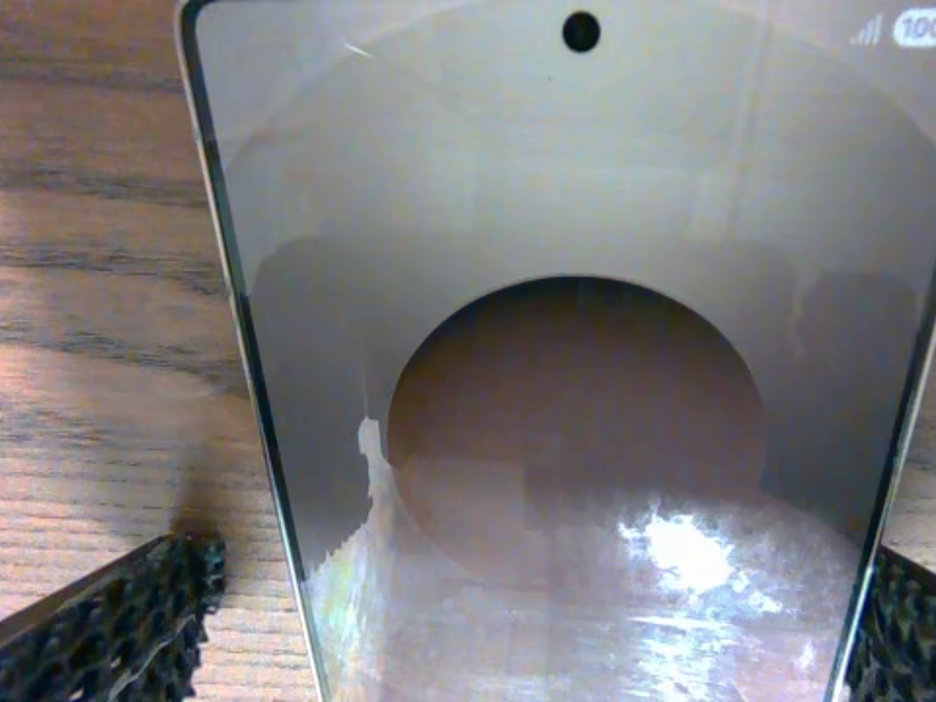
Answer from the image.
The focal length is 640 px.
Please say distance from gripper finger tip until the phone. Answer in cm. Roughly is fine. 6
